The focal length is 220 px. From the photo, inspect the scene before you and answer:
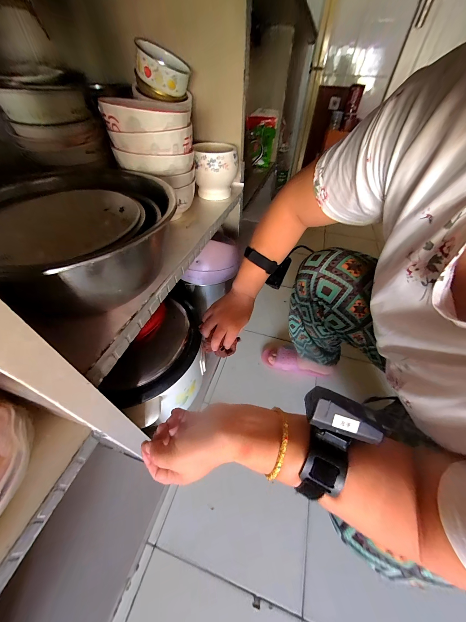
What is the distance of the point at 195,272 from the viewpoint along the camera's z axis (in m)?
0.522

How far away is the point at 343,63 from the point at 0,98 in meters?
2.310

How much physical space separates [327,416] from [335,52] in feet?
7.653

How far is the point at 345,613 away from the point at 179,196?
32.13 inches

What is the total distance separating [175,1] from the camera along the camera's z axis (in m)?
0.417

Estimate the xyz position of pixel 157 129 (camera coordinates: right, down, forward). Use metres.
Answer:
(-0.110, -0.265, 0.318)

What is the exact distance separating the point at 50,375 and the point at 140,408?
23.7cm

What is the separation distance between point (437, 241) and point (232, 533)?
638 millimetres

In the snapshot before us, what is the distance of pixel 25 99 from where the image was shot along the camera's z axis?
0.291 metres

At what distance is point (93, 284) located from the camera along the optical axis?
0.875ft

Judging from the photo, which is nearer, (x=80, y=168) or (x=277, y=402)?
(x=80, y=168)

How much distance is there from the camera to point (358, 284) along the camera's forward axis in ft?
1.187

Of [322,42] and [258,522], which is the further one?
[322,42]

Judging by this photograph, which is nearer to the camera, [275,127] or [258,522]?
[258,522]

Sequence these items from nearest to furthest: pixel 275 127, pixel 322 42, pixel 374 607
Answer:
pixel 374 607 < pixel 275 127 < pixel 322 42

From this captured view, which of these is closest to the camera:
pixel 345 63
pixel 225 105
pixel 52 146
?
pixel 52 146

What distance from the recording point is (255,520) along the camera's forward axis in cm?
49.3

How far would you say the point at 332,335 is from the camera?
44.5 cm

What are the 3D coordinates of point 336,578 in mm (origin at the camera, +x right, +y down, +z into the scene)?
(202, 523, 426)

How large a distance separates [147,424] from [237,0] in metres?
0.792

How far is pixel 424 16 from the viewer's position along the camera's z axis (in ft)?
4.409

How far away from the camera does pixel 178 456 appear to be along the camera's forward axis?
0.212 m

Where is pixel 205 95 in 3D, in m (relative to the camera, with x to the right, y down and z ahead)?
(-0.063, -0.493, 0.497)
